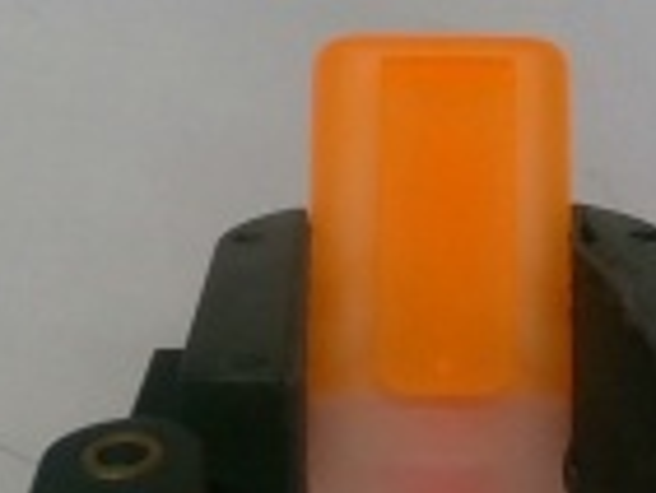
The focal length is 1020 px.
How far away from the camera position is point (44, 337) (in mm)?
193

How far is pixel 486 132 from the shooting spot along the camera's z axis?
0.091m

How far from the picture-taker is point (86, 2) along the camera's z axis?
222 mm

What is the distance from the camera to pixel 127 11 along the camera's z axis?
0.720 ft

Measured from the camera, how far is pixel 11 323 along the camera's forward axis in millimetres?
195

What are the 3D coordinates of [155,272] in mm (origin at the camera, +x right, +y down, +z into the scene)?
(-33, 5, 195)

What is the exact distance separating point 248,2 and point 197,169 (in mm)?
40

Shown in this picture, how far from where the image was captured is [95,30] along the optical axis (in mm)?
219

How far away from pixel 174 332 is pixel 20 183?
0.156ft

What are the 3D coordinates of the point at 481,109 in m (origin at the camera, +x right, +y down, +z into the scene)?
(0.014, -0.012, 0.091)

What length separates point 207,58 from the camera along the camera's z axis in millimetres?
212

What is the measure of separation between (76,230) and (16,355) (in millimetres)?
27

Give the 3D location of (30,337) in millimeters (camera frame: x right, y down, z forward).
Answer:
(-57, 17, 194)

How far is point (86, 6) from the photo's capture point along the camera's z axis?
0.221 meters

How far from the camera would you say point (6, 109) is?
0.702 feet
